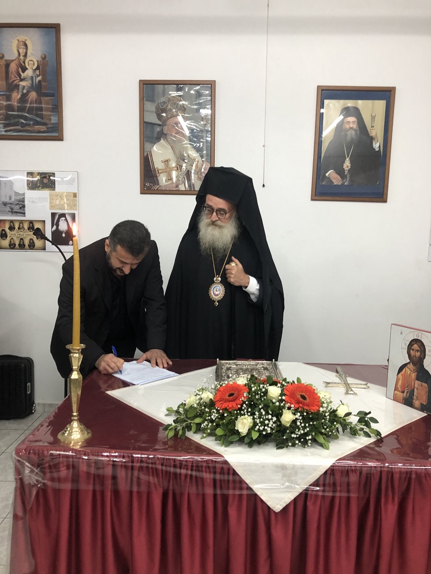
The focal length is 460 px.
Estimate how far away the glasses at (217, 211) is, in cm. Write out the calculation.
Edges: (202, 210), (234, 211)
Physical span ~ 16.3 cm
Span in pixels = sqrt((234 - 202)**2 + (211 - 210)**2) = 32 px
Distance from the camera = focal length * physical span / span in pixels = 460 * 16.3 / 32 = 234.3 cm
